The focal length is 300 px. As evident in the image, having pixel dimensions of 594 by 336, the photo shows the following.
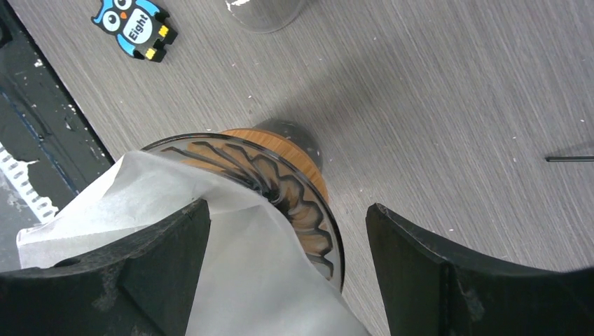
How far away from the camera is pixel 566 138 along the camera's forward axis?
0.28m

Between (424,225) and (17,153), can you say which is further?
(17,153)

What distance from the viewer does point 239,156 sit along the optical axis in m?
0.12

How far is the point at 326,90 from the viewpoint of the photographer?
0.30 m

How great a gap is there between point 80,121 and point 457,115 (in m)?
0.40

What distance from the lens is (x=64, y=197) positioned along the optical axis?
0.35 meters

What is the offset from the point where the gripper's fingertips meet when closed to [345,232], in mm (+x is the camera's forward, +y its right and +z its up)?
(181, 60, -48)

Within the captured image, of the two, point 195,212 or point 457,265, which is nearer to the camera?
point 457,265

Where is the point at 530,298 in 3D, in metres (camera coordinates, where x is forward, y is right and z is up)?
(0.049, 0.039, -0.021)

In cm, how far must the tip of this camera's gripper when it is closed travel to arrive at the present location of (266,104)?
18.1

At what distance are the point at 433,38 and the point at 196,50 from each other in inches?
8.93

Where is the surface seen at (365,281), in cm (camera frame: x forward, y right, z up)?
(34.2, 8.1, -12.4)

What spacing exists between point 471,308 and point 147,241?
87 mm

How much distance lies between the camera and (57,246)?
0.353ft

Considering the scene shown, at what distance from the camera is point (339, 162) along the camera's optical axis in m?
0.31

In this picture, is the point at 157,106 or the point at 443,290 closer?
the point at 443,290

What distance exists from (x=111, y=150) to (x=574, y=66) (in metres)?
0.47

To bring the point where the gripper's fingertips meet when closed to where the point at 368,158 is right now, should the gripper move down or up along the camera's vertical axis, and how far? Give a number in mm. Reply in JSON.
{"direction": "up", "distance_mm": 31}

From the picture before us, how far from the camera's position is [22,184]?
0.36 m

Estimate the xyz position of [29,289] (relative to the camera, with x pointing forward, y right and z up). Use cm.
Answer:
(4.8, -4.2, -1.9)

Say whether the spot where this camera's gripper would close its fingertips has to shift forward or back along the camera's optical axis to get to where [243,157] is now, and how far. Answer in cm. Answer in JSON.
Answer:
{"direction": "back", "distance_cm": 2.8}

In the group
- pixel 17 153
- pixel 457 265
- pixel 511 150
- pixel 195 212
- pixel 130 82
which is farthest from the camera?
pixel 17 153

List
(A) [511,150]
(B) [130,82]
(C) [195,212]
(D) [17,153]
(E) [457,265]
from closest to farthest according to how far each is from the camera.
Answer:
1. (E) [457,265]
2. (C) [195,212]
3. (A) [511,150]
4. (B) [130,82]
5. (D) [17,153]

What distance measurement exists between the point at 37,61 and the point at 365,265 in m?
0.42

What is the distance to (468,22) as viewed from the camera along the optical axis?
0.27 meters

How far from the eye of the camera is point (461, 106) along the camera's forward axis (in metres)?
0.29

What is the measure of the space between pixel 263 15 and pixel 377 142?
0.17 m
